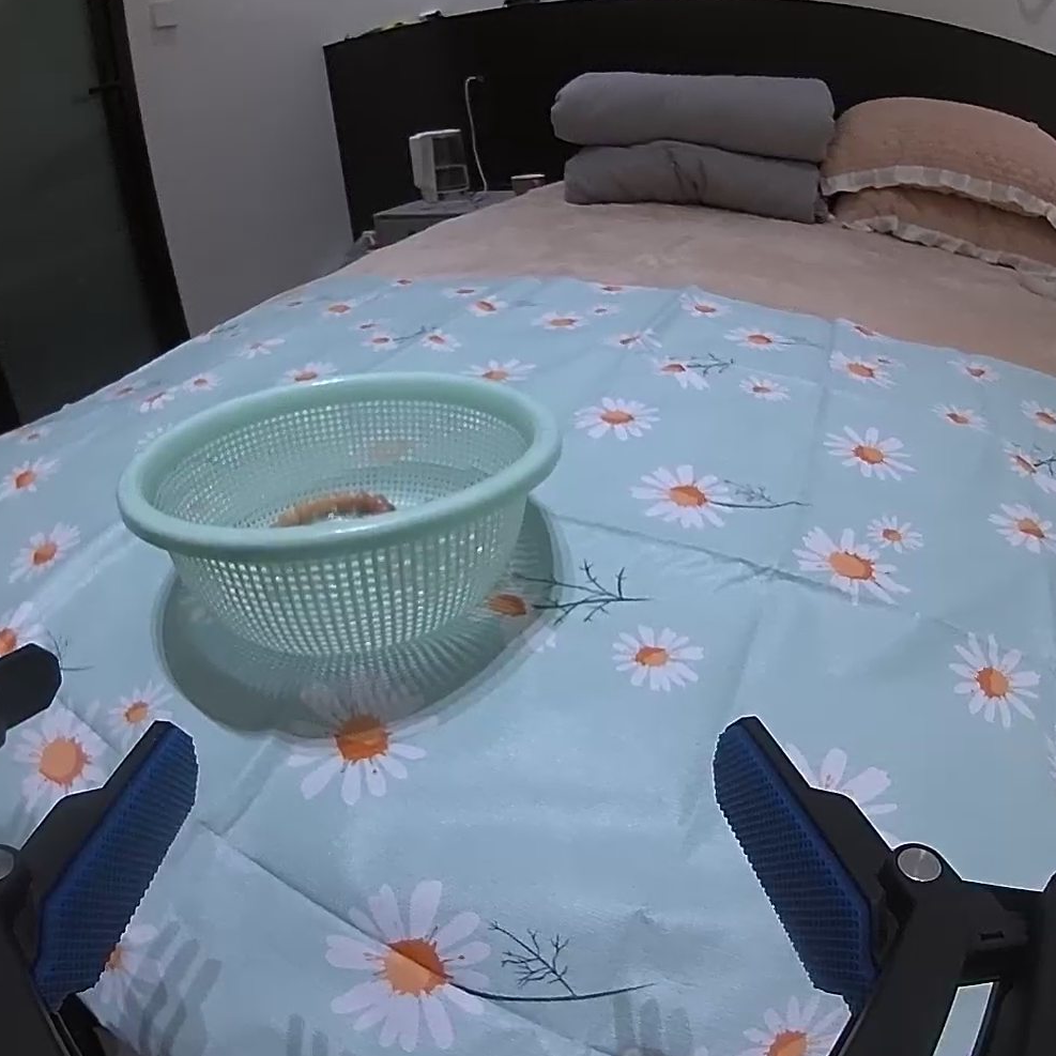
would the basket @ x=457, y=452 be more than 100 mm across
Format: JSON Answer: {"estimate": true}
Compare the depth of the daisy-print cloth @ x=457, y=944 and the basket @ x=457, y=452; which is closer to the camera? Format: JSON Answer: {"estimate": "daisy-print cloth"}
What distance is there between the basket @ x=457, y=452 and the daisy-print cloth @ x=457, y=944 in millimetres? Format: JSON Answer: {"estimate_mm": 265}
